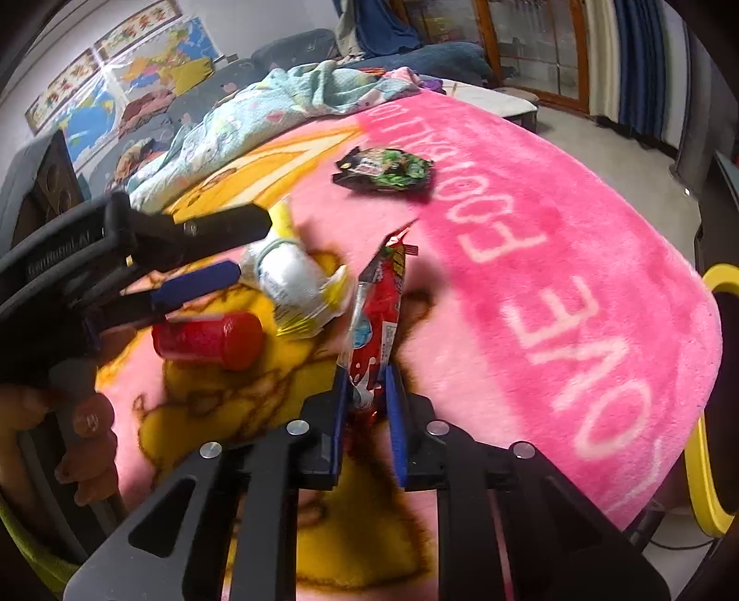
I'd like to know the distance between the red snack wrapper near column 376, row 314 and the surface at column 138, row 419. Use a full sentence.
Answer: The distance of the red snack wrapper near column 376, row 314 from the surface at column 138, row 419 is about 200 mm.
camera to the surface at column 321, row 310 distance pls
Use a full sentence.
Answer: The picture puts the surface at column 321, row 310 at a depth of 139 mm.
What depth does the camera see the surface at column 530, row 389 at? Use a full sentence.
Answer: Along the camera's viewing axis, the surface at column 530, row 389 is 100 mm out.
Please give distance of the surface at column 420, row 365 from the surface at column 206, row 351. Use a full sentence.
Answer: Taking depth into account, the surface at column 420, row 365 and the surface at column 206, row 351 are 114 mm apart.
